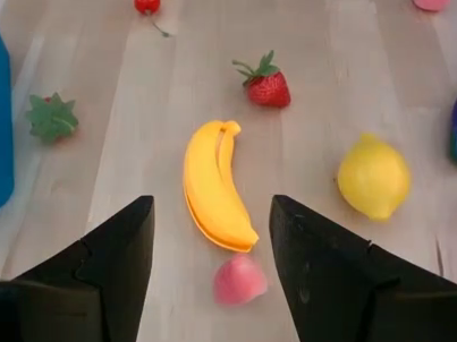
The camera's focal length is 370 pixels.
**Question:** Spin the picture half a turn in its own plane. Which side of the strawberry seen at (264, 84) is the lemon on then, right or left?
**Answer:** Left.

**Question:** If the arm picks up the lemon and sets it down on the strawberry seen at (264, 84), is its sideways motion in the image rightward?
**Answer:** No.

